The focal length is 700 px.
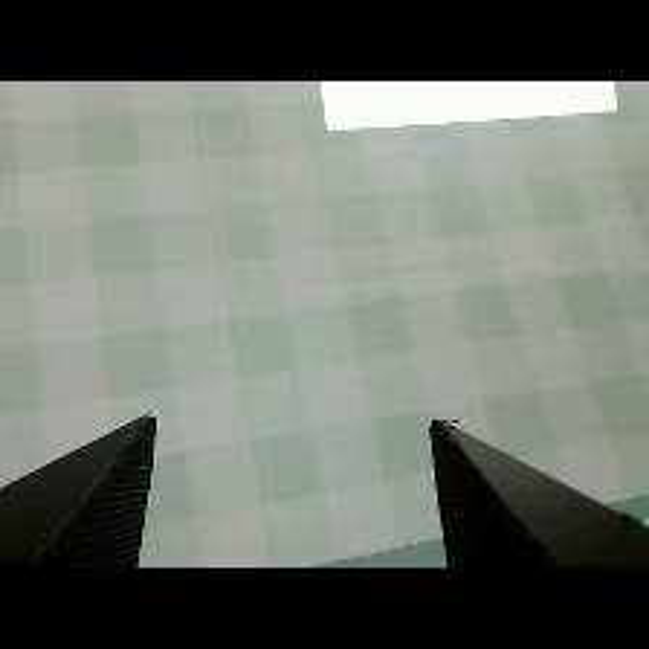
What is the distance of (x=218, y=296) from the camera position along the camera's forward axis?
441 mm

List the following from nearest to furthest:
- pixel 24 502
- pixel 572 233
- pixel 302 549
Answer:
1. pixel 24 502
2. pixel 302 549
3. pixel 572 233

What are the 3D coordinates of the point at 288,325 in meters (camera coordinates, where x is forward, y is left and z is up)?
(0.443, 0.009, 0.006)

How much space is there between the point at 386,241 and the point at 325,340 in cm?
8.4

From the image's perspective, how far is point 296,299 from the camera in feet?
1.47

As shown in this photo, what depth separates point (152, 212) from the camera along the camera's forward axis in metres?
0.45

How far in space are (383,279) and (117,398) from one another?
187 mm

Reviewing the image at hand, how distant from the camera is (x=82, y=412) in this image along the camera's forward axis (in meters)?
0.41

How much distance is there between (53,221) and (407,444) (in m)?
0.26

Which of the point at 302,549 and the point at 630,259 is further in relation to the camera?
the point at 630,259

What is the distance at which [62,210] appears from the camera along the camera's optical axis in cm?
44.2

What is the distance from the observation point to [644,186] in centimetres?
52.4

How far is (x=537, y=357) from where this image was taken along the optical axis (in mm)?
465

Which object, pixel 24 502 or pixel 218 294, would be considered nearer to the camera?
pixel 24 502

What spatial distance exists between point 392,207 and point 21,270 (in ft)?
0.81

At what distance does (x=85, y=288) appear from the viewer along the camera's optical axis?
1.405ft

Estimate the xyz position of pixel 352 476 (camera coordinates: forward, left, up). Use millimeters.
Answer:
(420, -30, -85)

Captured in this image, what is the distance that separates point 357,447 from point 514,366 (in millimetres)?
122

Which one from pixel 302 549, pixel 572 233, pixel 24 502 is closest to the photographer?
pixel 24 502

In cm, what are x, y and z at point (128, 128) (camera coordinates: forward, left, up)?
(46.9, 11.7, 14.0)

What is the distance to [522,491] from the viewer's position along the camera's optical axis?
3.71 inches

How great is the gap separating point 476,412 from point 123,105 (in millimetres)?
313
